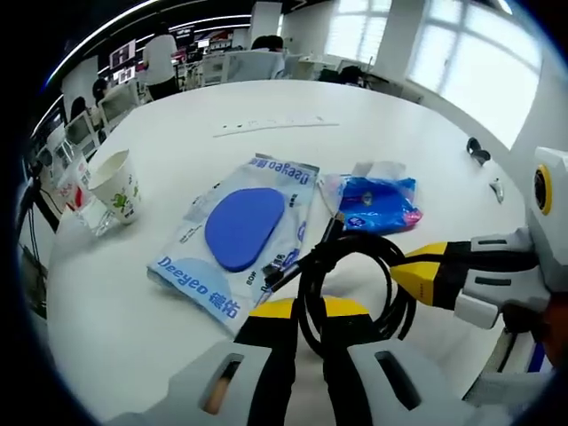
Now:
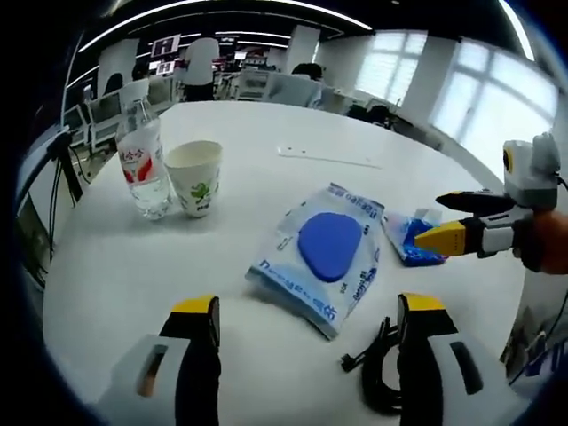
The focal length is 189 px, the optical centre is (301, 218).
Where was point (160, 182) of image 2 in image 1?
[92, 202]
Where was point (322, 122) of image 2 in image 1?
[274, 90]
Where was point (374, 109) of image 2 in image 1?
[345, 70]
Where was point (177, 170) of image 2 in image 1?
[96, 190]
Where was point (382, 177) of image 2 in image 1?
[334, 134]
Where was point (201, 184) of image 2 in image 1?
[117, 194]
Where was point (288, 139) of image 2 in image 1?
[231, 116]
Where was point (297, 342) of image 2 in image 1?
[203, 339]
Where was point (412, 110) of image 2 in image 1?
[386, 67]
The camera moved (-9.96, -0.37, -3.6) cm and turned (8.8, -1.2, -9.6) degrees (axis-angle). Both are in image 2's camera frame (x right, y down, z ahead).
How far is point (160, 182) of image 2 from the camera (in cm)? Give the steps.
In image 1: (92, 202)
Lens distortion: too large to triangulate
Estimated depth ≈ 17.2 cm
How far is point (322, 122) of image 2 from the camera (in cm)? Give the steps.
In image 1: (274, 90)
Lens distortion: too large to triangulate
Estimated depth ≈ 68.7 cm
